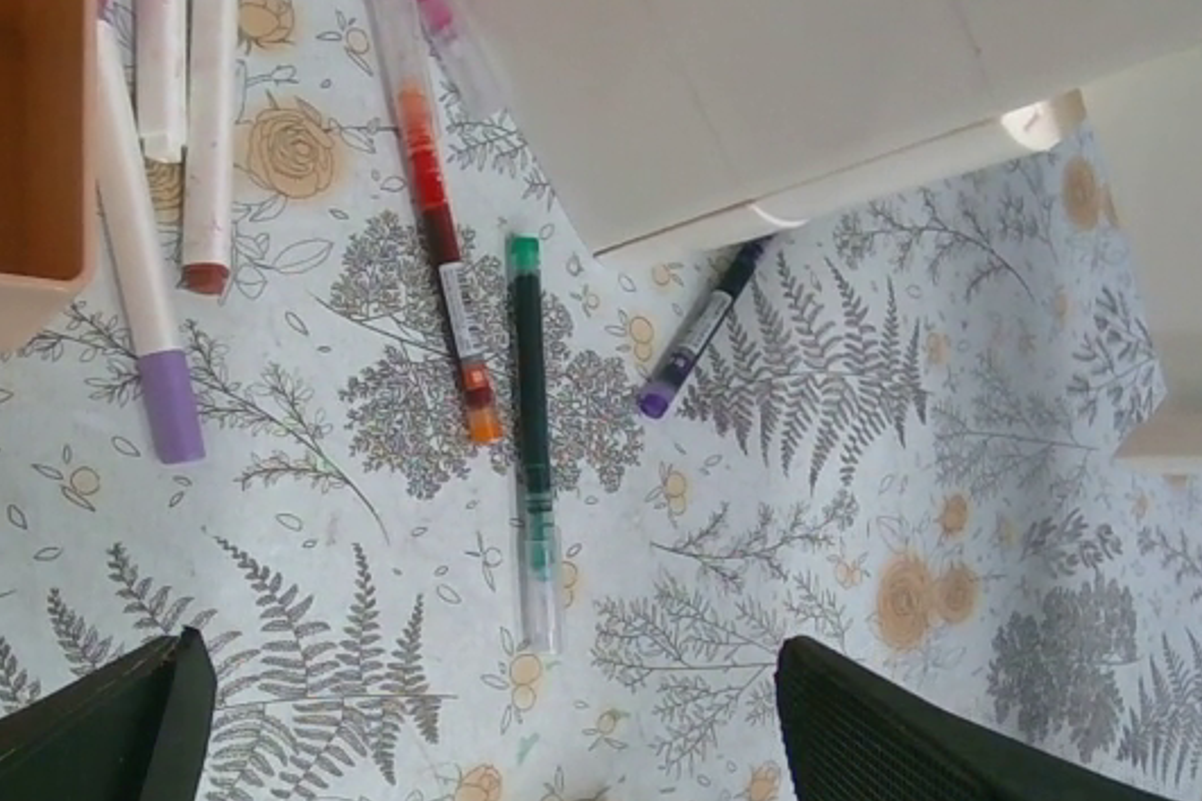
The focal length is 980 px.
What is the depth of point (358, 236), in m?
0.302
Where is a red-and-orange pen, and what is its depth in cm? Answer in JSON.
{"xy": [415, 127], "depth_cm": 30.2}
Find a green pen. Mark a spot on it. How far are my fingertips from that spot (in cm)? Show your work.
Where the fingertips would meet: at (488, 647), depth ≈ 14.9 cm
Green pen: at (542, 557), depth ≈ 33.3 cm
Ahead = object depth - fingertip depth = 33.3 - 14.9 = 18.4 cm
Right of the fingertips ≈ 1.6 cm
Down from the fingertips ≈ -0.7 cm
Straight-line distance = √(ahead² + right² + down²) = √(18.4² + 1.6² + (-0.7)²) = 18.5 cm
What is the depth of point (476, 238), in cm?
32.5
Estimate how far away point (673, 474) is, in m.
0.373
